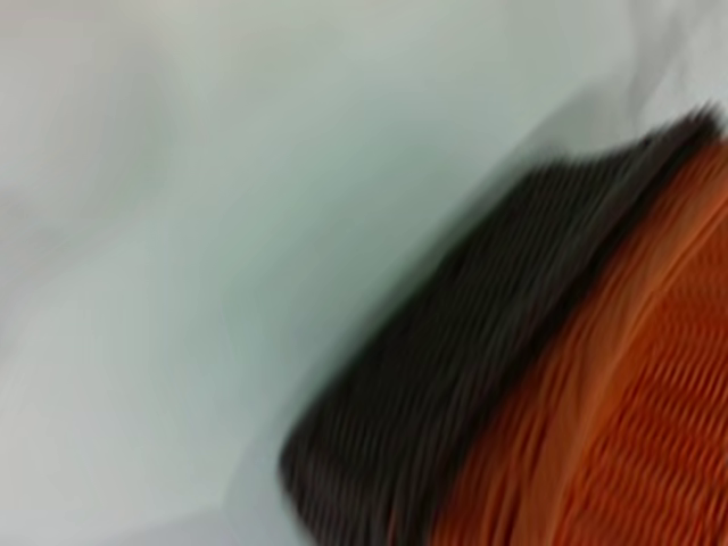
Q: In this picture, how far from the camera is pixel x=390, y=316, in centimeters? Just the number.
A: 32.7
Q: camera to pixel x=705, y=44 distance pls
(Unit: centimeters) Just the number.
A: 52.3
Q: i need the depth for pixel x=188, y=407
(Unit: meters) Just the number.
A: 0.264
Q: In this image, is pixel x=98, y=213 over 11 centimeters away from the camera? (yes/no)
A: yes
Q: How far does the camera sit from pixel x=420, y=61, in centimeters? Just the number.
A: 30.7
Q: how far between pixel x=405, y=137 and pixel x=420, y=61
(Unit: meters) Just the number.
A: 0.033
